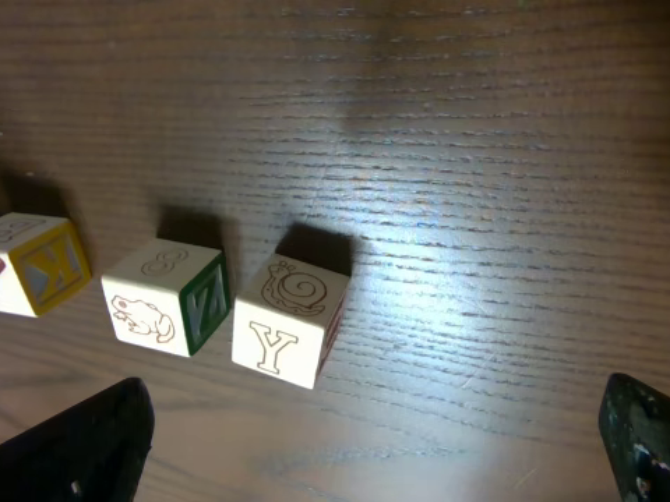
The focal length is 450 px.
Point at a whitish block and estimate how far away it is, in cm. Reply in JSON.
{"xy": [289, 306], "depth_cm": 14.1}
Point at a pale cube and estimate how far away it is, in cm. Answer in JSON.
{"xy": [18, 257], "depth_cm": 16.1}
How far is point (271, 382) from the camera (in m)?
0.200
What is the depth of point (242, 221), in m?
0.162
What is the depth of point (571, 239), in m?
0.135
